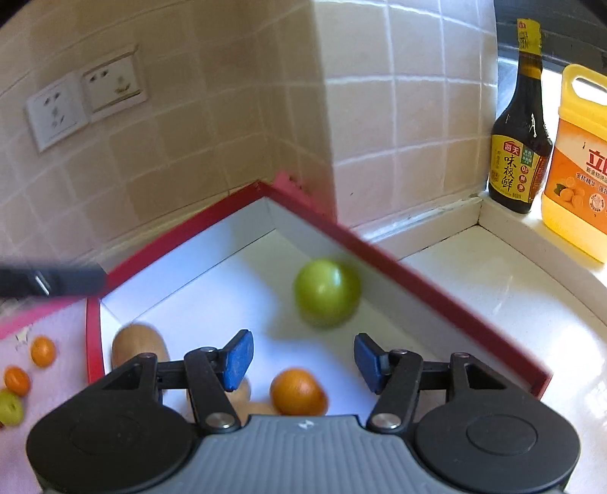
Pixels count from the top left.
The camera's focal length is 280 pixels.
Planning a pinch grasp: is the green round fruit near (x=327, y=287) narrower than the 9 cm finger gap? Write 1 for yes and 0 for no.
1
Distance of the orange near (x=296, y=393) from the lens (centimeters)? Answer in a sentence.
The orange near (x=296, y=393) sits 15.4 cm from the camera.
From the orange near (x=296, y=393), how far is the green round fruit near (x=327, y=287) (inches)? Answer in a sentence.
A straight line from the orange near (x=296, y=393) to the green round fruit near (x=327, y=287) would be 3.0 in long.
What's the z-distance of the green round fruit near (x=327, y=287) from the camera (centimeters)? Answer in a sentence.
The distance from the camera to the green round fruit near (x=327, y=287) is 19.9 cm.
